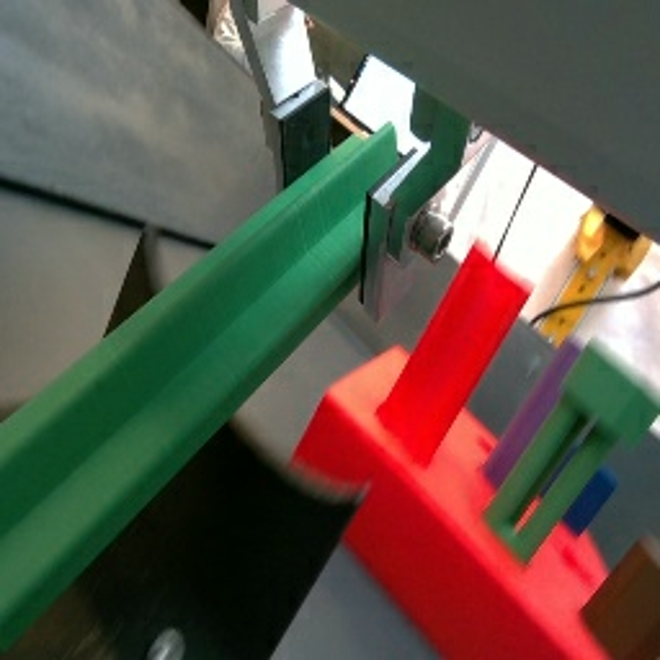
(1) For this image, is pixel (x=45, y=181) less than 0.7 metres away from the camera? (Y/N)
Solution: Y
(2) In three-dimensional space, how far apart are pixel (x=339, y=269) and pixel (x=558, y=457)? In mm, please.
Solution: About 185 millimetres
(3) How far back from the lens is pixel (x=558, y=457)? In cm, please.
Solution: About 23.4 centimetres
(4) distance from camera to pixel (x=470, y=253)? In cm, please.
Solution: About 23.6 centimetres
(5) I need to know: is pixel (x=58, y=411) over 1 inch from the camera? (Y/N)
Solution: Y
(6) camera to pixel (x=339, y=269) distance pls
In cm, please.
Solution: About 12.6 centimetres
